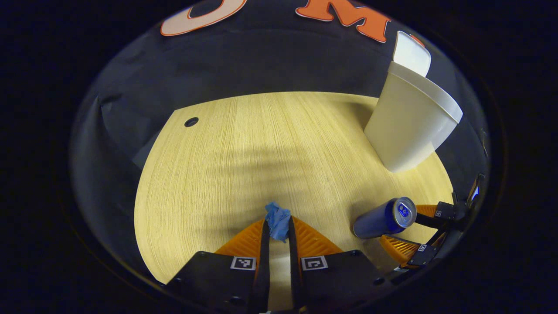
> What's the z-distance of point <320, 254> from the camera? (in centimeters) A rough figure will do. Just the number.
7
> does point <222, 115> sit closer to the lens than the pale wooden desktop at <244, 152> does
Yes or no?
no
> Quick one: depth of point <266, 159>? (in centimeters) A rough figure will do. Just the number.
30
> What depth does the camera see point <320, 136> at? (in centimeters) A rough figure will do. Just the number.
34
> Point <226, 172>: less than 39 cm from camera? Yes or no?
yes
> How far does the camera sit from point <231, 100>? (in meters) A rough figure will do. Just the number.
0.43
